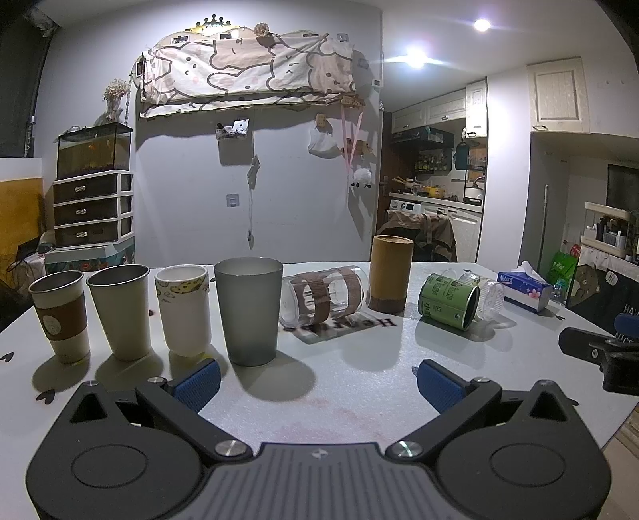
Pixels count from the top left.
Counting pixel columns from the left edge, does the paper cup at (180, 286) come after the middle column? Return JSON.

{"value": "no"}

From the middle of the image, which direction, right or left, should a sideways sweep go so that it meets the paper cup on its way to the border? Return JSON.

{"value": "left"}

